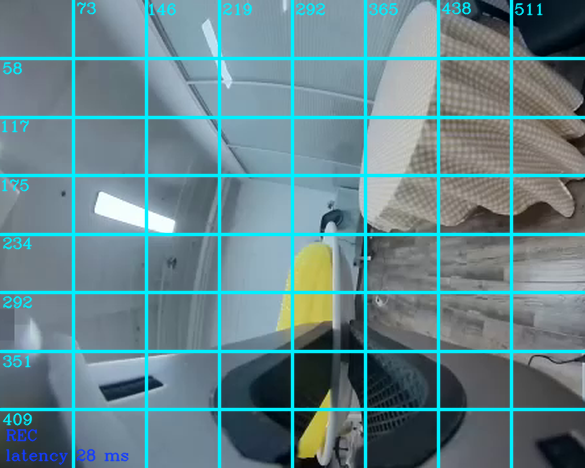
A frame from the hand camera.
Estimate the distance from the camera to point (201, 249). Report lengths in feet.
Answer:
10.7 feet.
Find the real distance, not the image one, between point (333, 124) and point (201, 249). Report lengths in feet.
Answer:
8.9 feet.
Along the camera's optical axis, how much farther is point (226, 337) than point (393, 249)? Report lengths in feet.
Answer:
4.5 feet.
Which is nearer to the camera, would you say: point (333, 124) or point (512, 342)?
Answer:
Point (512, 342).
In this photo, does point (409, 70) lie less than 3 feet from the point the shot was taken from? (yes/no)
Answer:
Yes.
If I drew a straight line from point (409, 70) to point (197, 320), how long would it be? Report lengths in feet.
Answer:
12.8 feet.
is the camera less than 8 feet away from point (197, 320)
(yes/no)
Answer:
No.
